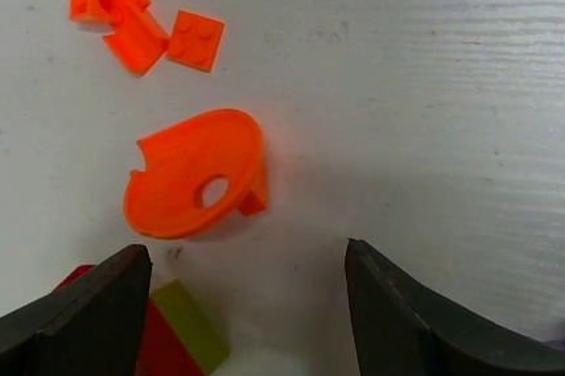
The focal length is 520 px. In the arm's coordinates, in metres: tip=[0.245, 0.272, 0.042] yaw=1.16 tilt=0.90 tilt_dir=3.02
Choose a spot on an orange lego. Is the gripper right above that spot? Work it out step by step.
Orange lego: at (214, 145)
Spot straight below the gripper: (268, 245)
Gap right in the image ~ -0.014 m
Gap up in the image ~ 0.031 m
Image right, in the arm's axes = (cos(yaw), sin(yaw)) = (cos(1.16), sin(1.16)) = (0.399, 0.917)
Image up, in the arm's axes = (-sin(yaw), cos(yaw)) = (-0.917, 0.399)
Move = gap right * image right + gap up * image up = -0.014 * (0.399, 0.917) + 0.031 * (-0.917, 0.399) = (-0.034, 0.000) m
Goal = tip + move = (0.245, 0.272) + (-0.034, 0.000) = (0.211, 0.272) m
Length of the move = sqrt((-0.034)**2 + 0.000**2) = 0.034 m
Lined up (within 0.02 m)? 0.034 >= 0.02, so no
